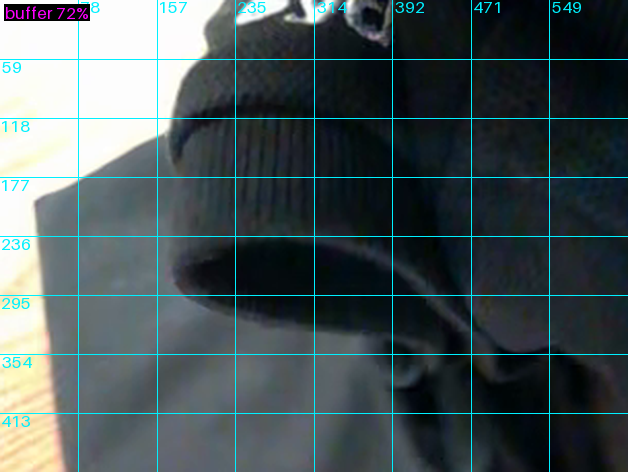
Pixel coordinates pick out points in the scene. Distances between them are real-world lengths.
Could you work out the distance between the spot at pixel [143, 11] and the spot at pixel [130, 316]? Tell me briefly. About 0.142m.
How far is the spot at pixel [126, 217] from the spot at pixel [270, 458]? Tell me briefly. Somewhere around 0.118m.
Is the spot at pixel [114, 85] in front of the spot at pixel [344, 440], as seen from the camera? no
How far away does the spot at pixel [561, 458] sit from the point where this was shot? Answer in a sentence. I'd say 0.217m.
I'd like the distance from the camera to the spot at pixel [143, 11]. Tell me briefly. About 0.326m.
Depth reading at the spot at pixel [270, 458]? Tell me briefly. 0.259m, roughly.
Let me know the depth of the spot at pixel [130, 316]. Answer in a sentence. The depth is 0.293m.
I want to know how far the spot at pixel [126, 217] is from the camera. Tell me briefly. About 0.300m from the camera.
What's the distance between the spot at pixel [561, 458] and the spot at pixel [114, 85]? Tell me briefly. 0.250m
